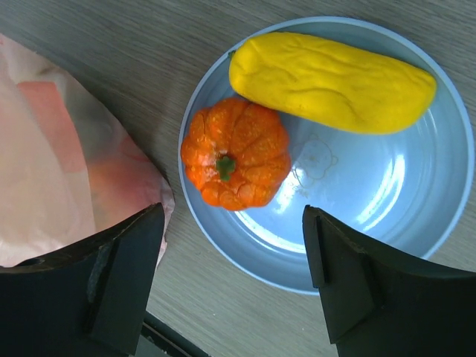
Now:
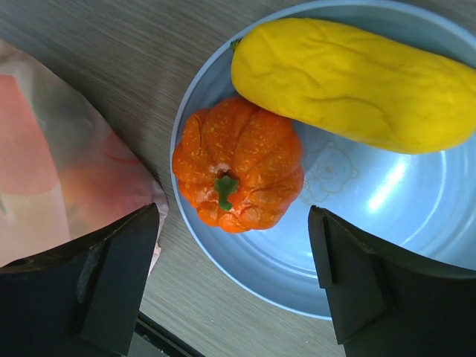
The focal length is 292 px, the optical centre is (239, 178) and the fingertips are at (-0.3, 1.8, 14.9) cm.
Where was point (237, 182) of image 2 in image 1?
[234, 161]
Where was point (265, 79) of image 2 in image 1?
[255, 77]
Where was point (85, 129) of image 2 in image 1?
[105, 132]
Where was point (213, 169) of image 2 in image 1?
[215, 151]
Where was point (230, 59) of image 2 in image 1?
[228, 65]
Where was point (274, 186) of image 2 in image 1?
[264, 163]
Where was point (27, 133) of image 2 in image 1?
[64, 126]
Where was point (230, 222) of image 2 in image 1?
[229, 199]
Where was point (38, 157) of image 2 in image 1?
[72, 144]
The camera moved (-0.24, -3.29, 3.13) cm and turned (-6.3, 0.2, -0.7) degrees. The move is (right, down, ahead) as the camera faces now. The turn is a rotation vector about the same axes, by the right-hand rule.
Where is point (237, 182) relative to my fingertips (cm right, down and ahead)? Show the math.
Same point in image 1: (234, 161)
Lens distortion: small
With the camera's turn undone = (234, 161) rotated by (6.3, -0.2, 0.7) degrees = (233, 128)
Shift in y = 128 - 182 = -54 px
Pixels from centre = 128 - 178 = -50 px
Depth = (focal length * move down - pixels from centre * move ahead) / shift = (292 * (-3.29) - (-50) * 3.13) / (-54) = (-960.68 - (-156.5)) / (-54) = -804.18 / (-54) = 14.9 cm
Right of the camera = (x - centre x) * depth / focal length = (237 - 239) * 14.9 / 292 = -0.1 cm
Down from the camera = (y - centre y) * depth / focal length = (182 - 178) * 14.9 / 292 = 0.2 cm
Offset = (right, down, depth) - fingertips = (-0.1, 0.2, 14.9) - (-0.3, 1.8, 14.9) = (0.2, -1.6, 0.0) cm
If I closed now, would that point be between the fingertips? maybe
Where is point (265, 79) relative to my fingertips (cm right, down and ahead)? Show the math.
Same point in image 1: (255, 77)
Lens distortion: small
With the camera's turn undone = (255, 77) rotated by (6.3, -0.2, 0.7) degrees = (256, 40)
Shift in y = 40 - 79 = -39 px
Pixels from centre = 40 - 178 = -138 px
Depth = (focal length * move down - pixels from centre * move ahead) / shift = (292 * (-3.29) - (-138) * 3.13) / (-39) = (-960.68 - (-431.94)) / (-39) = -528.74 / (-39) = 13.6 cm
Right of the camera = (x - centre x) * depth / focal length = (265 - 239) * 13.6 / 292 = 1.2 cm
Down from the camera = (y - centre y) * depth / focal length = (79 - 178) * 13.6 / 292 = -4.6 cm
Offset = (right, down, depth) - fingertips = (1.2, -4.6, 13.6) - (-0.3, 1.8, 14.9) = (1.5, -6.4, -1.3) cm
If I closed now, would that point be between the fingertips? no
